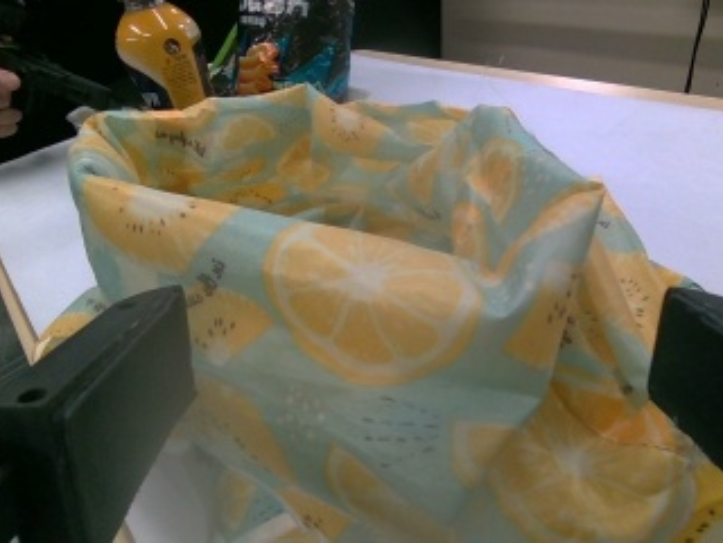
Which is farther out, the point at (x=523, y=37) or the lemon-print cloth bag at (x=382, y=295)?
the point at (x=523, y=37)
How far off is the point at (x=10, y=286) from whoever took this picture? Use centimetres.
~37.4cm
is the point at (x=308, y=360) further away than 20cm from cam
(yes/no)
no
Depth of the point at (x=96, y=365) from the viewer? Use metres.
~0.068m
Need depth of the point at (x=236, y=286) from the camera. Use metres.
~0.103m
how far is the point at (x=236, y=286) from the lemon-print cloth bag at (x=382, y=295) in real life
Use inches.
~1.2in
